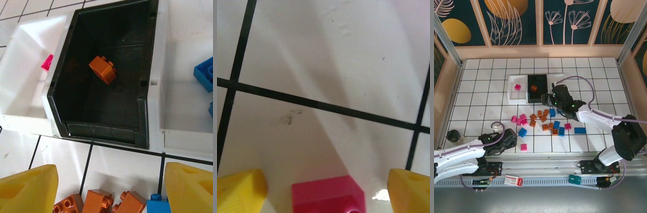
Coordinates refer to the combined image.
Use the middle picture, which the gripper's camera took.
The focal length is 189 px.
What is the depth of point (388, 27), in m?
0.10
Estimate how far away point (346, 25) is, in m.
0.10
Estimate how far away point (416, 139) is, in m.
0.10
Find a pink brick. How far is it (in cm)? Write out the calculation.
Pixel: (327, 199)
Opposite edges: (291, 198), (365, 198)
Span in pixels = 365 − 291 = 74 px
Real span ≈ 3.2 cm
Distance = focal length × real span ÷ span in pixels = 189 × 3.2 ÷ 74 = 8.2 cm
